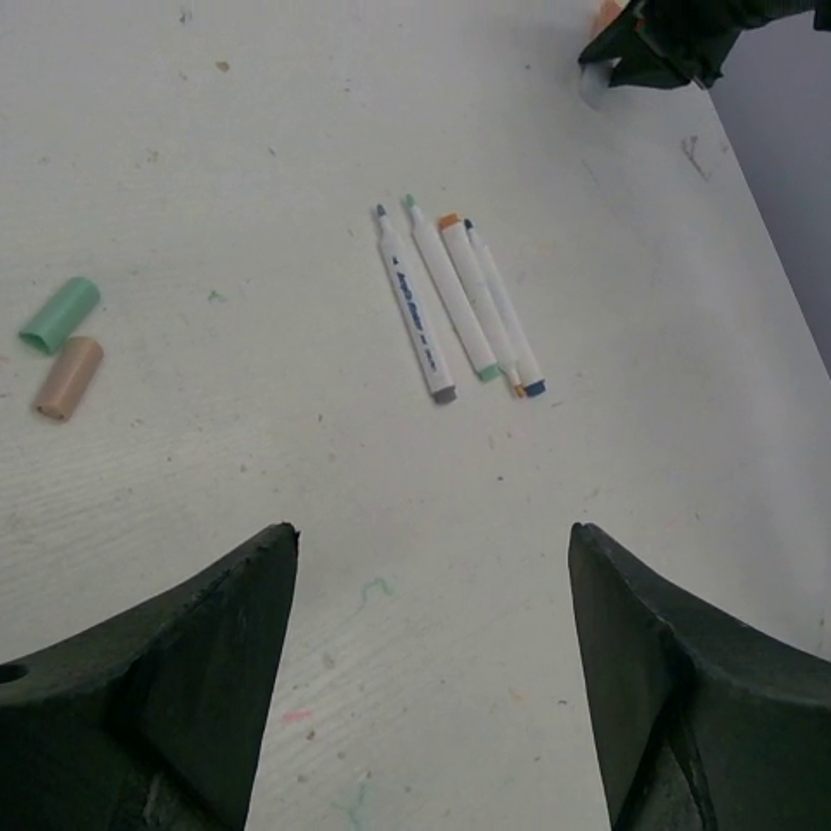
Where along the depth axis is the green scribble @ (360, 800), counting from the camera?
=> 27.3 centimetres
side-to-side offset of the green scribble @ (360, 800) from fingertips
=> left: 3.8 centimetres
